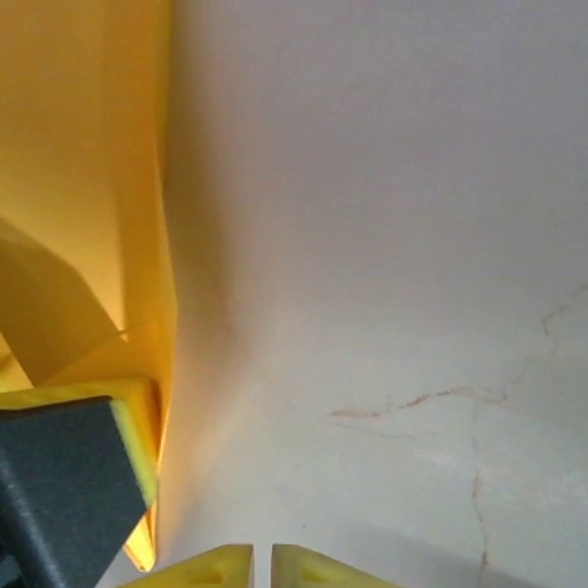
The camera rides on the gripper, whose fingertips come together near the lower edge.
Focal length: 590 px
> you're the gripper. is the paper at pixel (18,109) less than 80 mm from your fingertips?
no
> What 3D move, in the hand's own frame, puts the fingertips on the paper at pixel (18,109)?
left: 68 mm, up: 62 mm, forward: 107 mm
